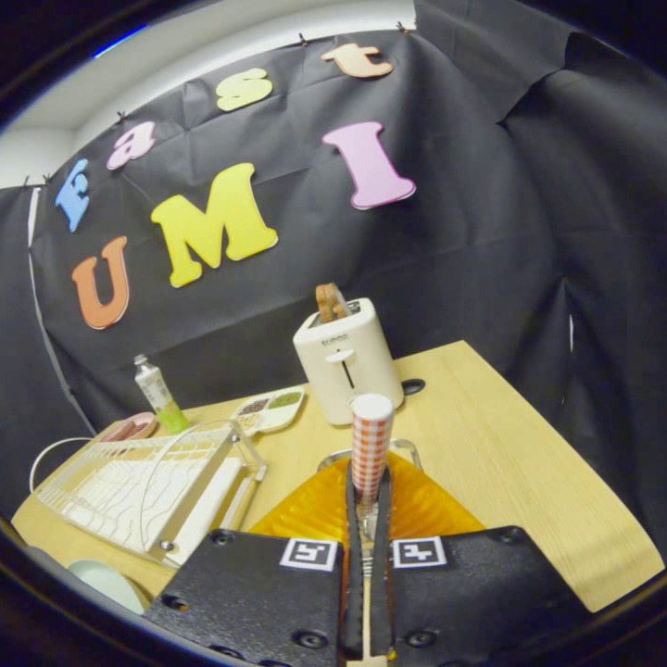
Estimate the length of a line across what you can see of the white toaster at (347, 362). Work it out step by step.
Actual size ≈ 12.1 cm
Opposite edges: (307, 377), (388, 348)
Apparent size = √((388 - 307)² + (377 - 348)²) = 86 px
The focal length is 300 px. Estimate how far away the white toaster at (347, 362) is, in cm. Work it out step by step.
Depth = focal length × actual size / apparent size = 300 × 12.1 / 86 = 42.2 cm
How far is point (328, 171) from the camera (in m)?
0.632
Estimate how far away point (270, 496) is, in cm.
30.2
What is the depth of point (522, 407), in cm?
34.3
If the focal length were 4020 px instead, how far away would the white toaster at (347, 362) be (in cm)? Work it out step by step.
Depth = focal length × actual size / apparent size = 4020 × 12.1 / 86 = 565.6 cm
